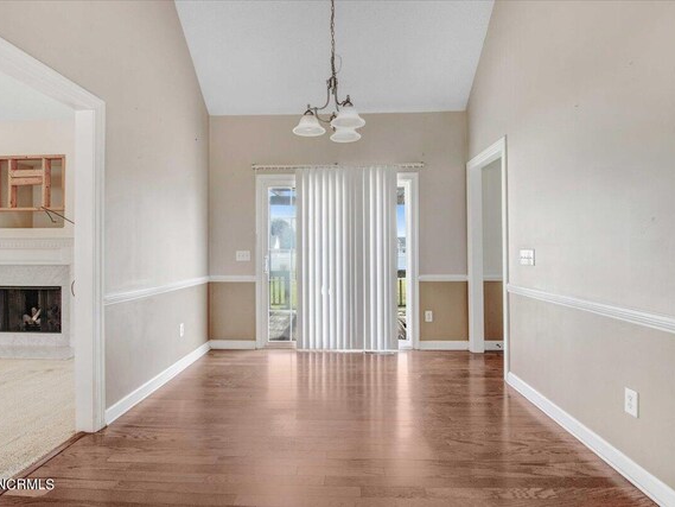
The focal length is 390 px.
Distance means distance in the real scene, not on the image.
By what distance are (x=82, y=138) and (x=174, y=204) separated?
4.01 ft

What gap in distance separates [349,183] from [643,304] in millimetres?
3040

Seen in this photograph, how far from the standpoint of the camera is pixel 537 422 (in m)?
2.63

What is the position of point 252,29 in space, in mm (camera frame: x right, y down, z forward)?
(-830, -2169, 3714)

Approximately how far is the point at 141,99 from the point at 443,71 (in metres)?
2.95

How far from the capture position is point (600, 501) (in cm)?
180

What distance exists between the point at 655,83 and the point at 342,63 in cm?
289

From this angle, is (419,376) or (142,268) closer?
(142,268)

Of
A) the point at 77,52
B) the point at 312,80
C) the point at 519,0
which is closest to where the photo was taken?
the point at 77,52

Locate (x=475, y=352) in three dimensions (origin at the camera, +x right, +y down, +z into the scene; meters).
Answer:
(1.55, 1.11, 4.39)

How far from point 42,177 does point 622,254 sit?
18.0 ft

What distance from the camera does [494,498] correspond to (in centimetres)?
181

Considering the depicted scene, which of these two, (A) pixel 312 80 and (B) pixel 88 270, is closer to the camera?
(B) pixel 88 270

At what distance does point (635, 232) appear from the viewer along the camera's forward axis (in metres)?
1.94

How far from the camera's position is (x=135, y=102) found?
283cm

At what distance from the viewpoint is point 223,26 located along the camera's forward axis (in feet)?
12.1

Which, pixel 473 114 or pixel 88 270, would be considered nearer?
pixel 88 270

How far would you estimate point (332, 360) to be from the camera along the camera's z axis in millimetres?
4097

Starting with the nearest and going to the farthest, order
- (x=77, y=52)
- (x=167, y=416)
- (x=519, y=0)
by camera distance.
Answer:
(x=77, y=52), (x=167, y=416), (x=519, y=0)

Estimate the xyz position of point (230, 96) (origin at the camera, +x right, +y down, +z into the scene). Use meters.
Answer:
(-1.21, -1.77, 4.32)

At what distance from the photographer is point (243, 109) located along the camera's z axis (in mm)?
4472

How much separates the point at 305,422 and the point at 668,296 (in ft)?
6.89

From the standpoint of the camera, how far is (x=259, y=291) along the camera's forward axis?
4.57m
